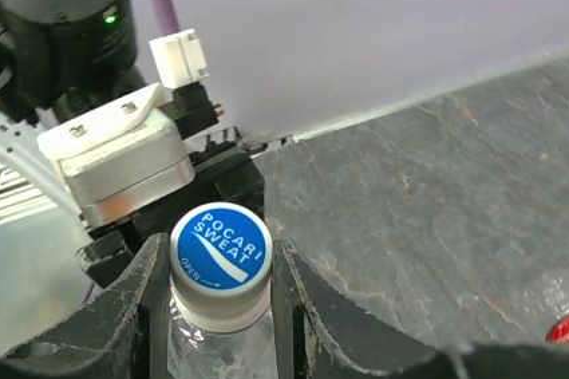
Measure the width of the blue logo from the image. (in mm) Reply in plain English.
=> From the image, the width of the blue logo is estimated at 24 mm.
